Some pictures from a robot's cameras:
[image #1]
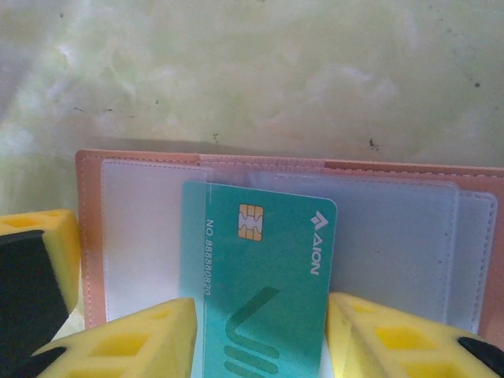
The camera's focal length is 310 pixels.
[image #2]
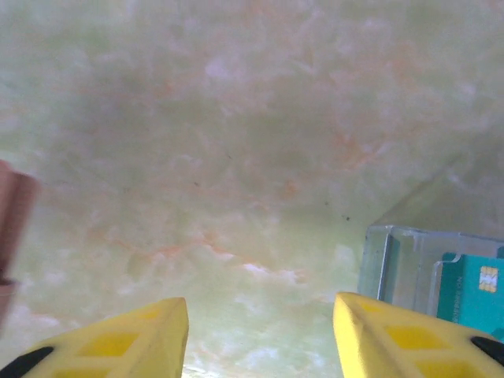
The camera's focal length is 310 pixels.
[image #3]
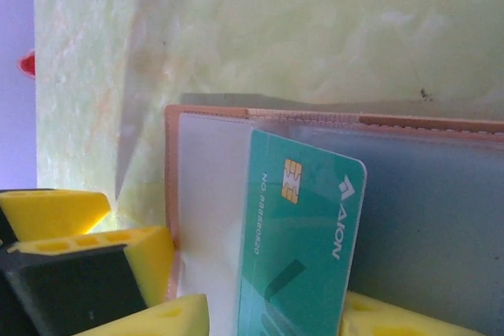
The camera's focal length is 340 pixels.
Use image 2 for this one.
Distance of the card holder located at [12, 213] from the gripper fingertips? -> The straight-line distance between the gripper tips and the card holder located at [12, 213] is 9.7 centimeters.
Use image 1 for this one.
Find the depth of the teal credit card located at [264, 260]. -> The depth at the teal credit card located at [264, 260] is 9.4 centimeters.
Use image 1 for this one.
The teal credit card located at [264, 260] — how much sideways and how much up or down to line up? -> The in-plane displacement between the gripper axis and the teal credit card located at [264, 260] amounts to 0.1 centimeters right and 1.3 centimeters up.
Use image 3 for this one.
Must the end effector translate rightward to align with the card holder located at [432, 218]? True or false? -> True
